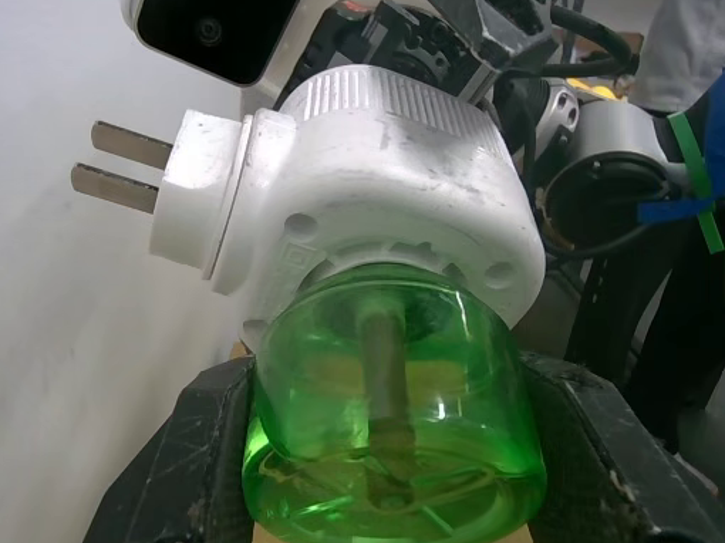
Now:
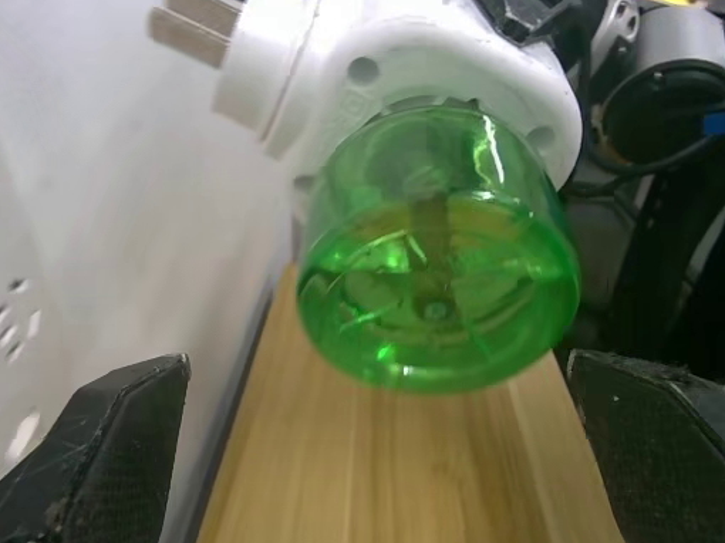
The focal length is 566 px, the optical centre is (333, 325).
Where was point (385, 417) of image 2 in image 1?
hidden
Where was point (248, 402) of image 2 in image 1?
hidden
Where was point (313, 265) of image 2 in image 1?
moved
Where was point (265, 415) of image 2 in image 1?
hidden
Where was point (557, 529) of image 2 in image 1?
out of view
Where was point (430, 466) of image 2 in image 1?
out of view
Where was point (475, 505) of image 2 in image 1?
out of view
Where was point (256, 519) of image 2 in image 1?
out of view
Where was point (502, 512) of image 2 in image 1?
out of view
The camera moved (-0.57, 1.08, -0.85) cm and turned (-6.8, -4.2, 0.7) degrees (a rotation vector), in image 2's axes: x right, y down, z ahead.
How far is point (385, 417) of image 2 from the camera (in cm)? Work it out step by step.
In image 1: hidden, so can't triangulate
Depth ≈ 39.2 cm
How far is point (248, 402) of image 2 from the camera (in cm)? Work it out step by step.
In image 1: hidden, so can't triangulate
Depth ≈ 40.1 cm
